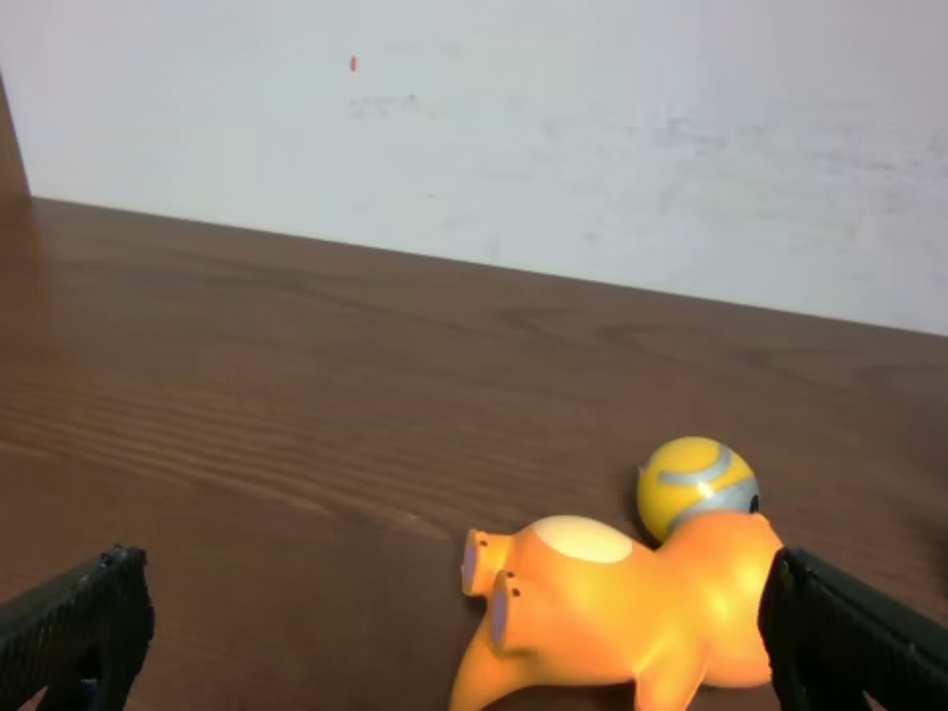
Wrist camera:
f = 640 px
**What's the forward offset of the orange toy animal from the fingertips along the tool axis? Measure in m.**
0.089 m

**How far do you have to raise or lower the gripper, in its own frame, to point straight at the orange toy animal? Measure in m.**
down by 0.103 m

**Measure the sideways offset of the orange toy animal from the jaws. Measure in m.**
right by 0.057 m

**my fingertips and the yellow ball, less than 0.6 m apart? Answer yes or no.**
yes

